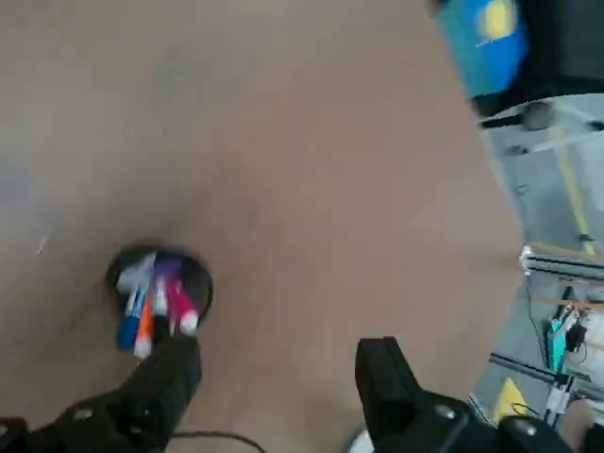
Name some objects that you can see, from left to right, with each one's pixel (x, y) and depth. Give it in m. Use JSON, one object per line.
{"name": "orange marker", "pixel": [142, 345], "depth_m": 0.307}
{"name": "pink marker", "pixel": [181, 308], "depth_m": 0.321}
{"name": "teal object", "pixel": [485, 66], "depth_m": 1.169}

